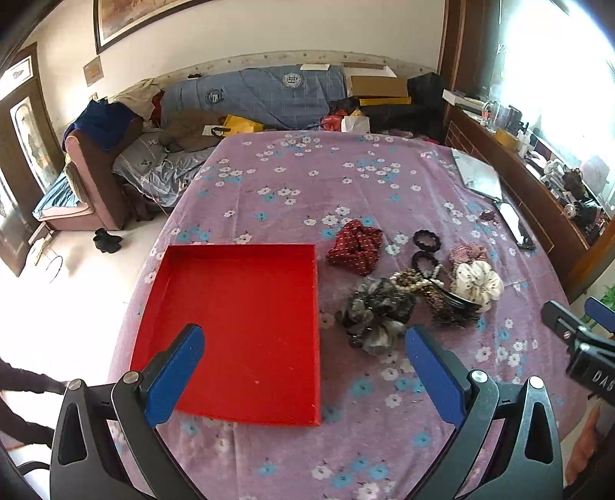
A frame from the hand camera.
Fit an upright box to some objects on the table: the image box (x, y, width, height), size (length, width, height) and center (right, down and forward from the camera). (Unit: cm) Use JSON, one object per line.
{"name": "red polka dot scrunchie", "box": [326, 220, 56, 56], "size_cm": [7.8, 7.0, 3.5], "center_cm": [7.5, -0.4, 35.4]}

